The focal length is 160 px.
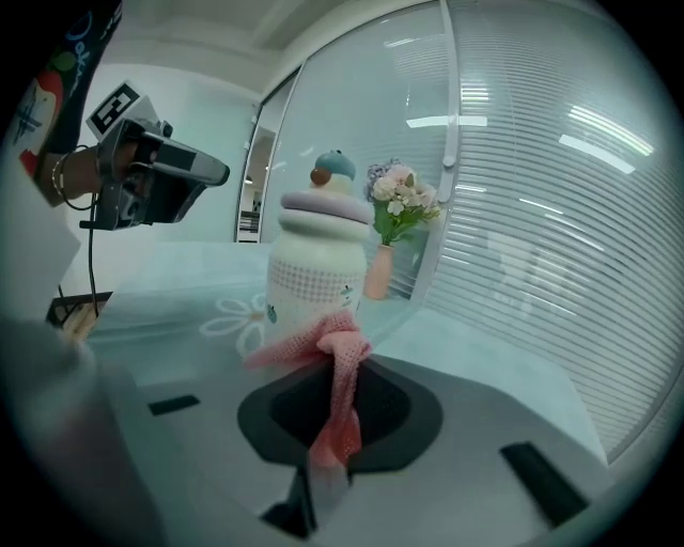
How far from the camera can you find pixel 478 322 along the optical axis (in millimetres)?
323

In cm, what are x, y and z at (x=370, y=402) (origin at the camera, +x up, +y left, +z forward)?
(-7.2, -1.4, 7.6)

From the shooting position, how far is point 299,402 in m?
0.064

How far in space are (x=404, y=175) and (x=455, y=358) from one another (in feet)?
1.080

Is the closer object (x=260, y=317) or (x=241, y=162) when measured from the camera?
(x=260, y=317)

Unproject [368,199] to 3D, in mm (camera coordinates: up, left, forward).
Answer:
(179, -56, 360)

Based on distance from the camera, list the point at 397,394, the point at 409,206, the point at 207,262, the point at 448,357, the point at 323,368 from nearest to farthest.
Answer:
1. the point at 397,394
2. the point at 323,368
3. the point at 448,357
4. the point at 409,206
5. the point at 207,262

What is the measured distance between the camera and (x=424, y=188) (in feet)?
0.831

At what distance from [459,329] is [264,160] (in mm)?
2708

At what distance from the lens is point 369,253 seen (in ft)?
1.746

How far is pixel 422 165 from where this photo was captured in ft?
1.245

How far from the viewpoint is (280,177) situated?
34.40 inches

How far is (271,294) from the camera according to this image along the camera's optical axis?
10.2 centimetres

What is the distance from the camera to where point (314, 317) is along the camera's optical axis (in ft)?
0.365

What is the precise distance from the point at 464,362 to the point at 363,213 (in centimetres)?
27.4

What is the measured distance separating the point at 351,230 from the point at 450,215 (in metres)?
0.388

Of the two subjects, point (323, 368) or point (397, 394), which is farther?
point (323, 368)

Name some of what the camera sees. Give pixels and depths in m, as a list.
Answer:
- pink cloth [346,363]: 0.088 m
